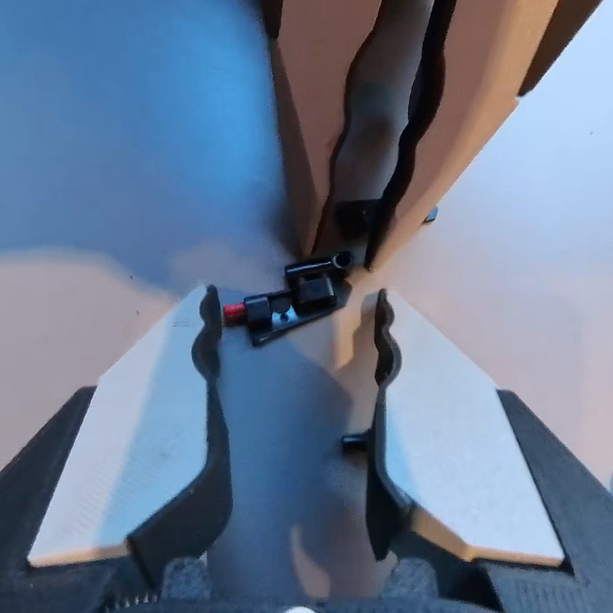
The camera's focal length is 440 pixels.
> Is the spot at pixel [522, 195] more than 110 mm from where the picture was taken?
yep
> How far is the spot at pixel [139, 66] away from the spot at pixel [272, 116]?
56 mm
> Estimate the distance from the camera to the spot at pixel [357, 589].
131 mm
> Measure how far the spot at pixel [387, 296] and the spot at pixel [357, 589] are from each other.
92 mm
